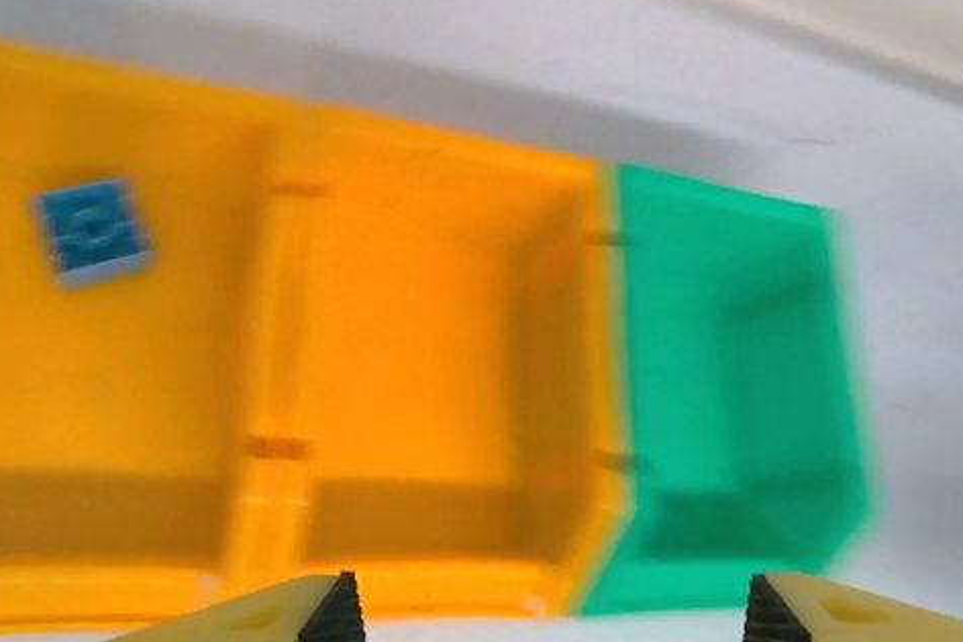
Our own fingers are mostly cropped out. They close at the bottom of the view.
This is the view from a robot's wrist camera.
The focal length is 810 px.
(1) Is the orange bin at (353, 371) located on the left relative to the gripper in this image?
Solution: Yep.
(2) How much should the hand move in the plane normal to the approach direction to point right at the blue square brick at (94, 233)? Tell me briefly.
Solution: You'd move 16.4 cm to the left and 2.7 cm down.
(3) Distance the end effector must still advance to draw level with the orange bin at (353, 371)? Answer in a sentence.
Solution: Depth-wise, along the approach, the orange bin at (353, 371) lies in front of the fingers by 22.5 cm.
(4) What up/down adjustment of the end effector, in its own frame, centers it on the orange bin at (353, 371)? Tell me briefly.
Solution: The gripper should go 9.6 cm down.
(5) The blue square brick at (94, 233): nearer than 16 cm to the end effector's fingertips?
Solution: Nope.
